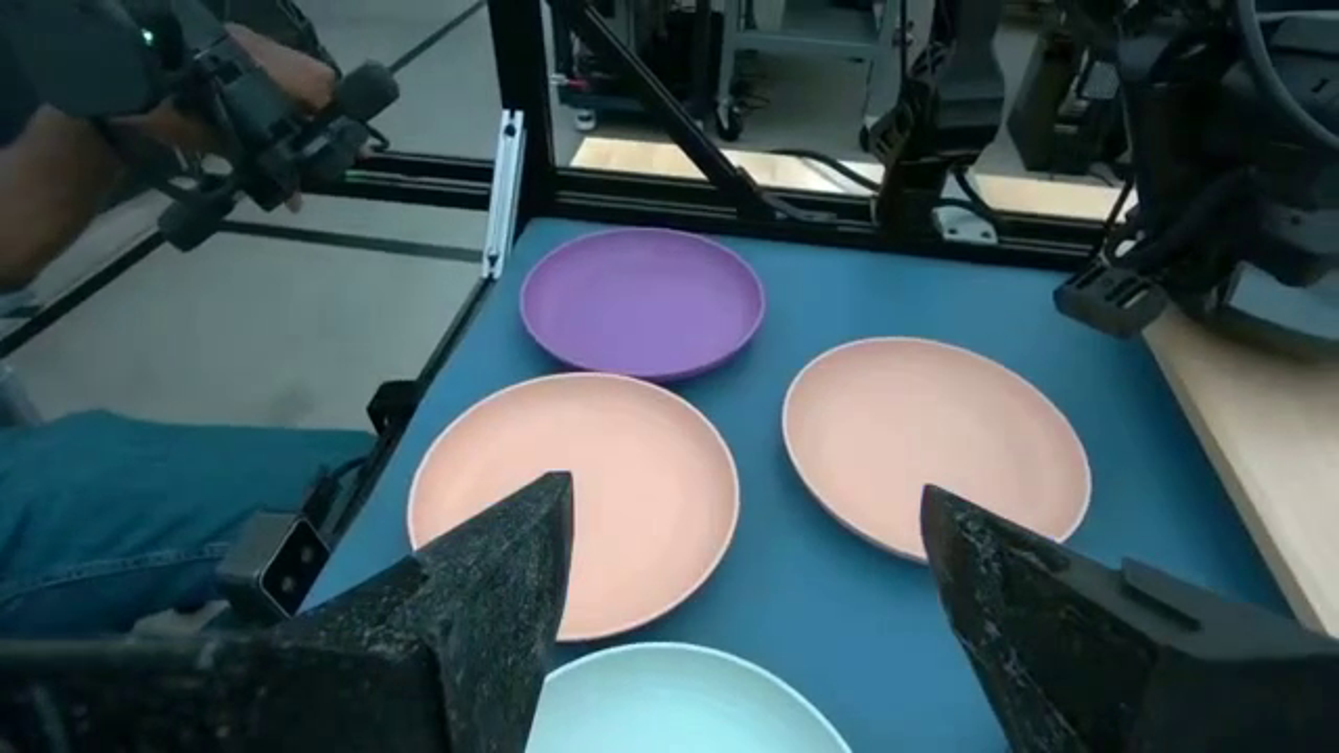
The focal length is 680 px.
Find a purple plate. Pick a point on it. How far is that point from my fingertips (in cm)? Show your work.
Where the fingertips would meet: pixel (738, 497), depth ≈ 10.9 cm
Purple plate: pixel (643, 302), depth ≈ 56.8 cm
Ahead = object depth - fingertip depth = 56.8 - 10.9 = 45.9 cm
Right of the fingertips ≈ -3.5 cm
Down from the fingertips ≈ -8.5 cm
Total distance = √(ahead² + right² + down²) = √(45.9² + (-3.5)² + (-8.5)²) = 46.8 cm
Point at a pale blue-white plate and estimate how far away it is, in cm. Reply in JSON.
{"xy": [649, 697], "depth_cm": 33.4}
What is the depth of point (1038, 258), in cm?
61.2
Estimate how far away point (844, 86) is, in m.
3.019
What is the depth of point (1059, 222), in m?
0.637
